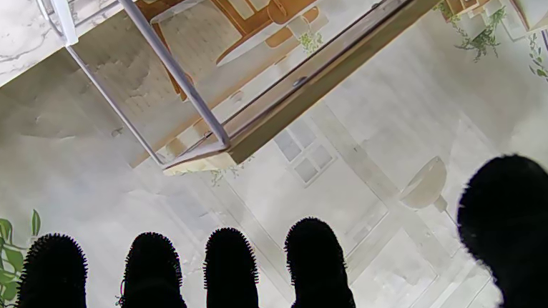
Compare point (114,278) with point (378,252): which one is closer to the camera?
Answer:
Point (114,278).
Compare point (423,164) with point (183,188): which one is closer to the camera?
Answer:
Point (183,188).
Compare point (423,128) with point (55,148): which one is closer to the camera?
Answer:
Point (55,148).
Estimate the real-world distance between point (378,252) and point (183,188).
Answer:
39cm.
